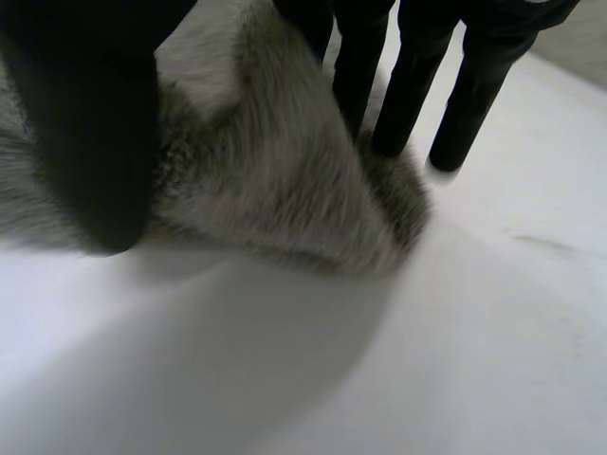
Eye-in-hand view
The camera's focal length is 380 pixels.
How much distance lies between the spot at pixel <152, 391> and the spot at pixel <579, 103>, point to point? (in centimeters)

roughly 52.2 cm

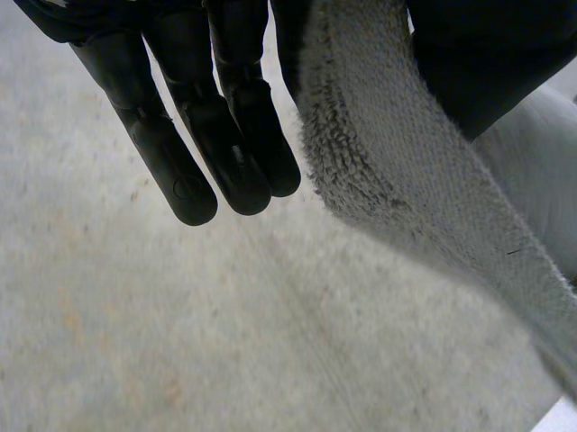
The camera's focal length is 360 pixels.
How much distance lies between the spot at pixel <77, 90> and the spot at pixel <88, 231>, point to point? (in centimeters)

roughly 33.9 cm

